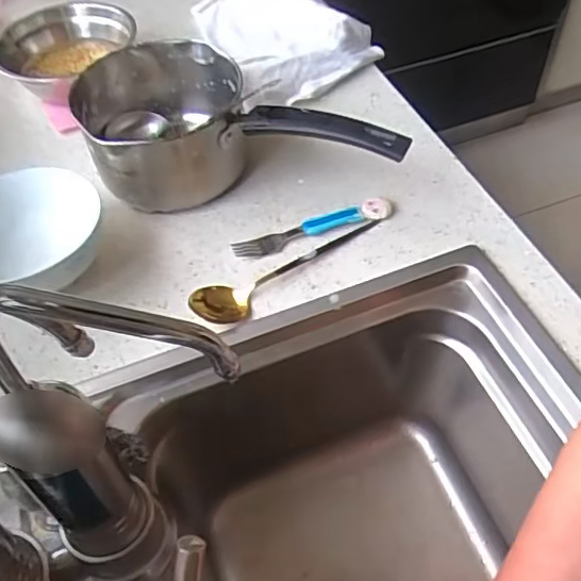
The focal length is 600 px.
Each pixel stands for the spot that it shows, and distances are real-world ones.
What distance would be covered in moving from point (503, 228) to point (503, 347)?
131 mm

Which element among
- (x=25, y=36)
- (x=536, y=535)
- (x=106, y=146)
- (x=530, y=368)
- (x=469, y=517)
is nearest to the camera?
(x=536, y=535)

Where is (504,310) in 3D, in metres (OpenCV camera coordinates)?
(0.181, 0.017, 0.499)

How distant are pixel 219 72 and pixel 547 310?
1.302 feet

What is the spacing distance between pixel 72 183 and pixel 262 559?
0.403 metres

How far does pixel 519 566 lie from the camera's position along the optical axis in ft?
1.160

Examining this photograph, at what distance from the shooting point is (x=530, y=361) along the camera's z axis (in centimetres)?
47.7

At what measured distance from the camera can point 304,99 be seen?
70.3cm

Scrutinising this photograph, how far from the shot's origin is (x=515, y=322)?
0.492m

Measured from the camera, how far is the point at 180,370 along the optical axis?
19.08 inches

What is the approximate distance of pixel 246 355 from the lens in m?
0.493

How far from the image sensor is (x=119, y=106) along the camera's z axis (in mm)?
642

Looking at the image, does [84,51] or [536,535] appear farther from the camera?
[84,51]

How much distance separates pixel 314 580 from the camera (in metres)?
0.579

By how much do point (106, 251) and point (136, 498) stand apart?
0.269 metres

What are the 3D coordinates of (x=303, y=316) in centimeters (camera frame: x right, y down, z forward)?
(1.1, 2.2, 50.5)

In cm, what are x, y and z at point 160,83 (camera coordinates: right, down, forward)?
(-14.1, -22.4, 65.7)

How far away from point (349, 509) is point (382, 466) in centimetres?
5.7

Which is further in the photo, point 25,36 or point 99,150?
point 25,36

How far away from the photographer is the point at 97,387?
477 mm

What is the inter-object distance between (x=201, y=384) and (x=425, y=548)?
0.299 metres

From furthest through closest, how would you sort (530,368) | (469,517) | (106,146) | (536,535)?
(469,517)
(106,146)
(530,368)
(536,535)

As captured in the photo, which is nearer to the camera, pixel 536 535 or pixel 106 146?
pixel 536 535
